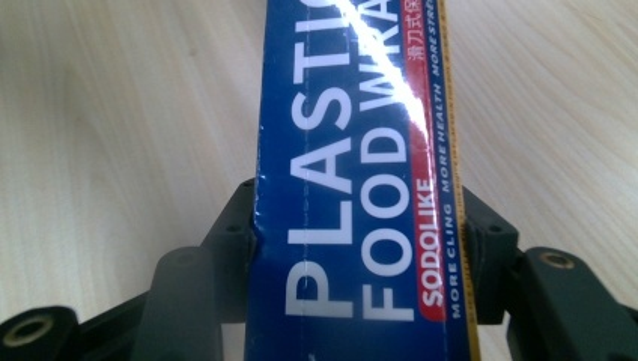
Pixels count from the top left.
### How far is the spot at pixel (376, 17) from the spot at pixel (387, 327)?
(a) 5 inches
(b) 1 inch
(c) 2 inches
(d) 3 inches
d

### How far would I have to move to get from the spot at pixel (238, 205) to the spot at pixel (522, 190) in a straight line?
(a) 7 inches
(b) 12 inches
a

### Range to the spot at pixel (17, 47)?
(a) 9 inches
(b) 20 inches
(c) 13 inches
a

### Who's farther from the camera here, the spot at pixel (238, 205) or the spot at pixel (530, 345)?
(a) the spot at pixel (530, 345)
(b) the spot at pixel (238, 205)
b

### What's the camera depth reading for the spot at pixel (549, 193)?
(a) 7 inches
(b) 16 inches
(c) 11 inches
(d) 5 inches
a

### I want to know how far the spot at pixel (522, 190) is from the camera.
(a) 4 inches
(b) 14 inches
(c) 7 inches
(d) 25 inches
c

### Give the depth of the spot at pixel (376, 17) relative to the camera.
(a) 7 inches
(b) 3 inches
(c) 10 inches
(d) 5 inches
b

